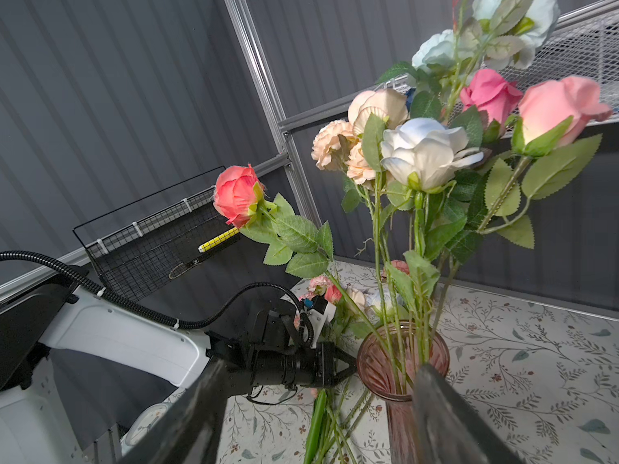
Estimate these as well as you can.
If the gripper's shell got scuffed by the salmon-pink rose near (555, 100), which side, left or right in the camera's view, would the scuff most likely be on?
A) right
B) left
A
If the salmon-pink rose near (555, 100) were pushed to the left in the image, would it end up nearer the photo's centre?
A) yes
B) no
A
